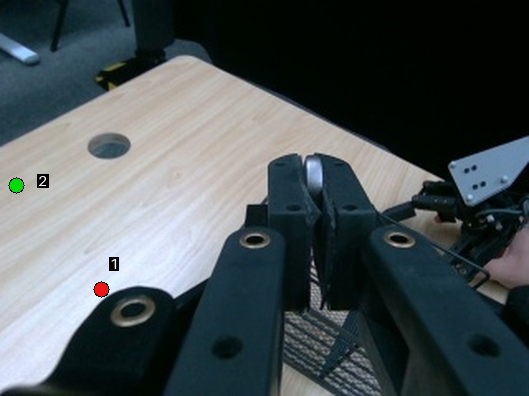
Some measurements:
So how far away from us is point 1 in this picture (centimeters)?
33.6 centimetres.
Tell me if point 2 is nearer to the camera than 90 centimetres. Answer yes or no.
Yes.
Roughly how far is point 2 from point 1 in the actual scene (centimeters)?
16.5 centimetres.
